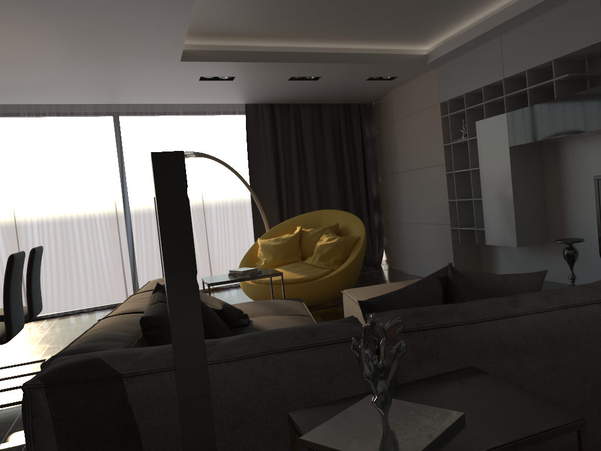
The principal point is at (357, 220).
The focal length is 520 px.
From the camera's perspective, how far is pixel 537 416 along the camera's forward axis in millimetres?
1231

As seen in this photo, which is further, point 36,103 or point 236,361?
point 36,103

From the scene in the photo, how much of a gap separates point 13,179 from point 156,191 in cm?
612

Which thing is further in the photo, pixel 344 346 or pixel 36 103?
pixel 36 103

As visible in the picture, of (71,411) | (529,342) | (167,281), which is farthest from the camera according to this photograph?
(529,342)

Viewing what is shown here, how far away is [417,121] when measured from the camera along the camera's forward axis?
642 cm

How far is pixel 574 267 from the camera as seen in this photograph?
4.80 metres

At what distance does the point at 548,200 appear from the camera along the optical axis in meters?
5.02

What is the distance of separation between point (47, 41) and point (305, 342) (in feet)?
11.7

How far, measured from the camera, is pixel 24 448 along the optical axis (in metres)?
2.65

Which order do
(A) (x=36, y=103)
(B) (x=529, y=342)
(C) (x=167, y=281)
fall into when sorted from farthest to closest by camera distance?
(A) (x=36, y=103) > (B) (x=529, y=342) > (C) (x=167, y=281)

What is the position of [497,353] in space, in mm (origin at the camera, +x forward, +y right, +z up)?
(1763, 478, -456)

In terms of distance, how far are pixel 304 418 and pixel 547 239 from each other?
4.25 m

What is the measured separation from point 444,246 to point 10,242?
5124mm

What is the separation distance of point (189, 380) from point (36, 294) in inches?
142

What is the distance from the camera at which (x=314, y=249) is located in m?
5.70

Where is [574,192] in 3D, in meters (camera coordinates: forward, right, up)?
(4.71, 1.98, 0.25)

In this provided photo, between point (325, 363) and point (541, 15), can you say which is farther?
point (541, 15)

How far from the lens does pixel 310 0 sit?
4.05 m

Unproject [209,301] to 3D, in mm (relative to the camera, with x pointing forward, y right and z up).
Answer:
(2883, -827, -453)

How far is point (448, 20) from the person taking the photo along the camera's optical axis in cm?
486

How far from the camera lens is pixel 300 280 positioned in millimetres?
5107

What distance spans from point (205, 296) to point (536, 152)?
3.50 metres
